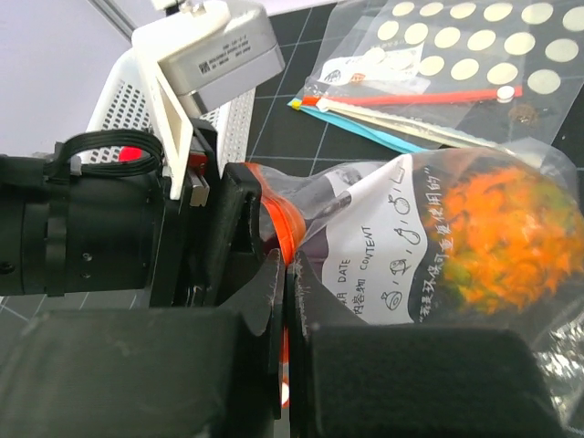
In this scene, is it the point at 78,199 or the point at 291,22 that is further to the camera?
the point at 291,22

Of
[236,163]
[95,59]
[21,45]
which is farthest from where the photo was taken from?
[95,59]

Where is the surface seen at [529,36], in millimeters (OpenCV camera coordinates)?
(262, -201, 392)

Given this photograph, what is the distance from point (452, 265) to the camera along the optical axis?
16.2cm

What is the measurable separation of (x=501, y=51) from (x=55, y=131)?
0.80 metres

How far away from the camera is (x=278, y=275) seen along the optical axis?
117 millimetres

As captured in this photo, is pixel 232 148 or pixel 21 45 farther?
pixel 21 45

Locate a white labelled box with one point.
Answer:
(215, 46)

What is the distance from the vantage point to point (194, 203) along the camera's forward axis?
139 millimetres

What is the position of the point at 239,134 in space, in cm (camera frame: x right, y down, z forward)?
(-7.4, -11.5, 49.2)

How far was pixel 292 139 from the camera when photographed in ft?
1.61

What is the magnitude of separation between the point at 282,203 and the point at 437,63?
0.38 m

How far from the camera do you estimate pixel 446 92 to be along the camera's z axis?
411mm

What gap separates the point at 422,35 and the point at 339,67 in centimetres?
11.2

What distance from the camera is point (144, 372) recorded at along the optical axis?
0.03 metres

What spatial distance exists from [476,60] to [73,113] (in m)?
0.76

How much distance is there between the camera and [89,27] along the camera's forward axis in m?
0.76

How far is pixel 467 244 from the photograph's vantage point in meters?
0.16
